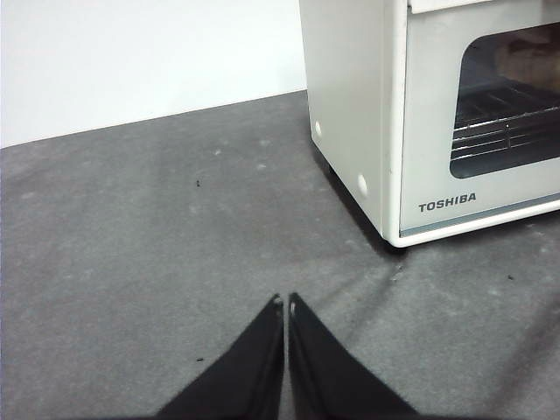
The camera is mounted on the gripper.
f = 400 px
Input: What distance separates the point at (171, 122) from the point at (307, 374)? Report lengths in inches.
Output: 24.6
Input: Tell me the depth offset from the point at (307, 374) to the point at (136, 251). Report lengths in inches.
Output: 11.0
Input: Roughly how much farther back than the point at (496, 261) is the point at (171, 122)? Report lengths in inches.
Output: 13.9
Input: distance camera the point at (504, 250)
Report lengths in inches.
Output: 11.9
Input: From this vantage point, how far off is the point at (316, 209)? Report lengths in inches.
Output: 15.0
